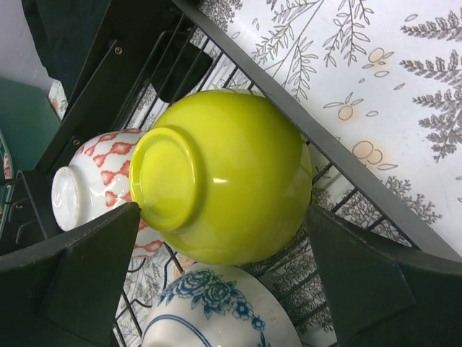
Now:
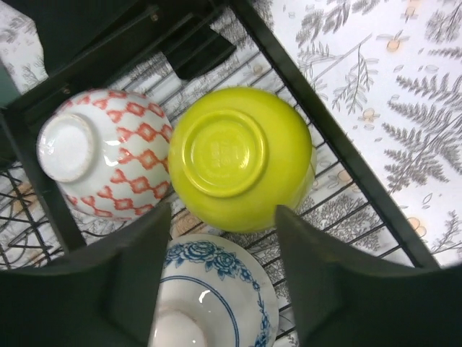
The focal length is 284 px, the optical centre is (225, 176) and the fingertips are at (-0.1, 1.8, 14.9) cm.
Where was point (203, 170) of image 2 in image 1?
[152, 203]
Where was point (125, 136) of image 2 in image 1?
[109, 179]
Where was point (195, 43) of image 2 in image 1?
[173, 59]
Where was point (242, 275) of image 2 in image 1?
[236, 310]
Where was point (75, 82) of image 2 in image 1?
[80, 132]
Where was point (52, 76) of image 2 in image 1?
[57, 133]
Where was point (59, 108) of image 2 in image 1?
[71, 159]
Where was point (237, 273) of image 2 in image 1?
[229, 309]
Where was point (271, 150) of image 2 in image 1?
[207, 161]
